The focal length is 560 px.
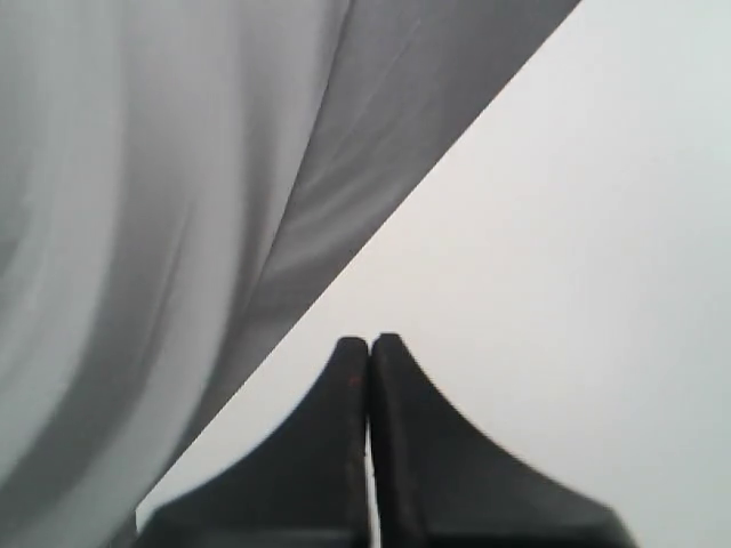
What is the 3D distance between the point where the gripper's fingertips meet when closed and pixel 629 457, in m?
0.366

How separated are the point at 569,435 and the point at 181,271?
85.7cm

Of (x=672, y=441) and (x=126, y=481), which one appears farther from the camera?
(x=126, y=481)

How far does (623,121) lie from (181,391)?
3.432ft

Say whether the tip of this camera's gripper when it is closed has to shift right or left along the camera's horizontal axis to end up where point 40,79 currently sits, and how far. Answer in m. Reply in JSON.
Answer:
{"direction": "left", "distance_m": 0.496}

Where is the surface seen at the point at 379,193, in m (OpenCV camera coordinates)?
(0.036, -0.121, 1.233)

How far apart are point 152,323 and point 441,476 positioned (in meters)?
1.164

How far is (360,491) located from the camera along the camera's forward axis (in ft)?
0.207

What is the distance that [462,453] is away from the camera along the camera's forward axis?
72mm

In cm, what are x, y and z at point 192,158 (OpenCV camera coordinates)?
(-31.1, -16.5, 102.6)

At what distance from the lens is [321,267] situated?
4.049 feet

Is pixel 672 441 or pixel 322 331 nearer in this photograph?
pixel 672 441

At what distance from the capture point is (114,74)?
0.912 meters

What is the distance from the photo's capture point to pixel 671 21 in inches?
21.85

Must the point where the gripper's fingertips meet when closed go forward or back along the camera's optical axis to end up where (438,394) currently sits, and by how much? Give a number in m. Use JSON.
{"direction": "back", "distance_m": 0.029}

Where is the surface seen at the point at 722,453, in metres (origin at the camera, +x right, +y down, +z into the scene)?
(0.236, 0.135, 0.372)

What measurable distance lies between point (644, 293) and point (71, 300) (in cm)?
96.3

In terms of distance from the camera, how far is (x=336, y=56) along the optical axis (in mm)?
1070

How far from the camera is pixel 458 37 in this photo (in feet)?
3.798

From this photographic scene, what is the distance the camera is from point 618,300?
46.6 cm

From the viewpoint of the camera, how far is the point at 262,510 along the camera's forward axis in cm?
5.7

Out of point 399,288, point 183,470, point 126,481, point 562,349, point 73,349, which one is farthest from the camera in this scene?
point 126,481

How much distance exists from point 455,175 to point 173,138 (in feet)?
1.837

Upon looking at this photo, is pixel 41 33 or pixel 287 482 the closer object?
pixel 287 482

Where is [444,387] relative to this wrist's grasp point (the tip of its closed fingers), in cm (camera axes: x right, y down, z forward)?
(7.7, 10.3, 42.5)

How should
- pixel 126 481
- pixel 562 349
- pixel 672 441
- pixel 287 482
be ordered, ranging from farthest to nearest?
pixel 126 481 → pixel 562 349 → pixel 672 441 → pixel 287 482

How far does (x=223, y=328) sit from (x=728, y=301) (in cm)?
99.7
